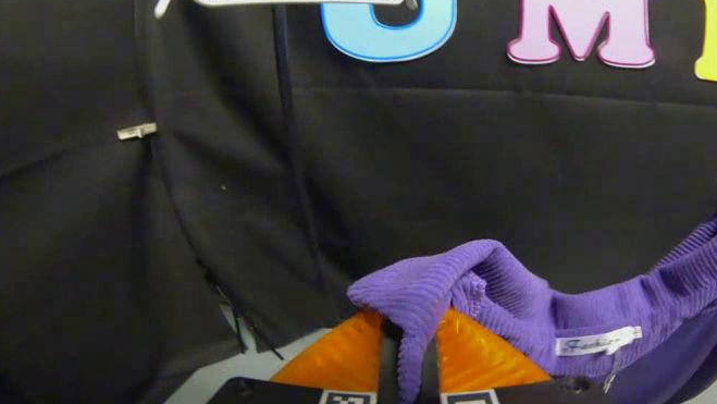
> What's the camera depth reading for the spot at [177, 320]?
Roughly 95.2 cm from the viewpoint.
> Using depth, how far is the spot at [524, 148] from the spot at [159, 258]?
They're about 100.6 cm apart.
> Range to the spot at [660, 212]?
About 63.8 cm.
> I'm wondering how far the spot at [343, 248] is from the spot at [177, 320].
Somewhere around 62.5 cm.
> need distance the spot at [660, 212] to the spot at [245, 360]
Just about 135.7 cm.
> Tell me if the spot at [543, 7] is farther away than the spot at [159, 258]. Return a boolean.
false
